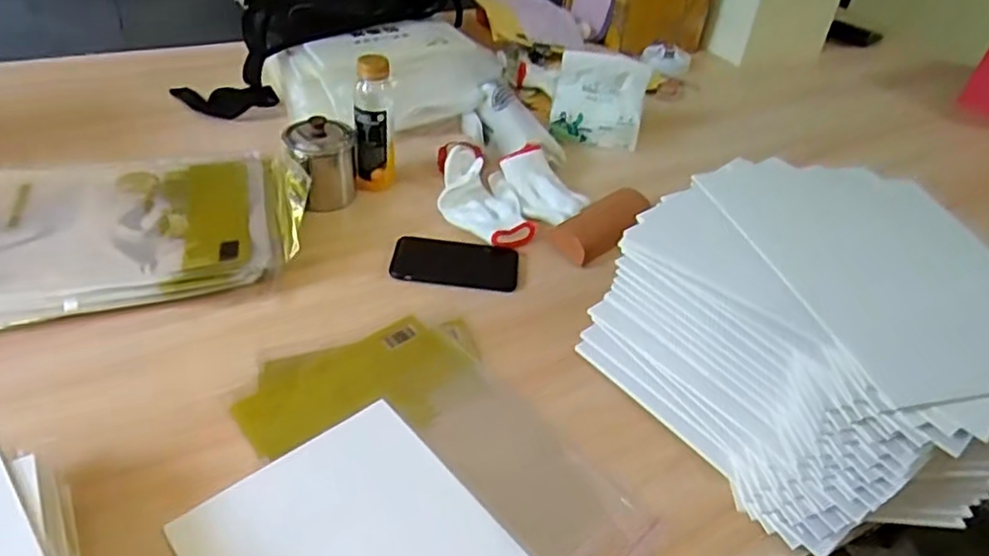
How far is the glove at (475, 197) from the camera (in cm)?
89.8
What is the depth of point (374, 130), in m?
0.85
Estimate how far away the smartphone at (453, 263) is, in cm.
80.5
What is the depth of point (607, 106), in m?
0.99
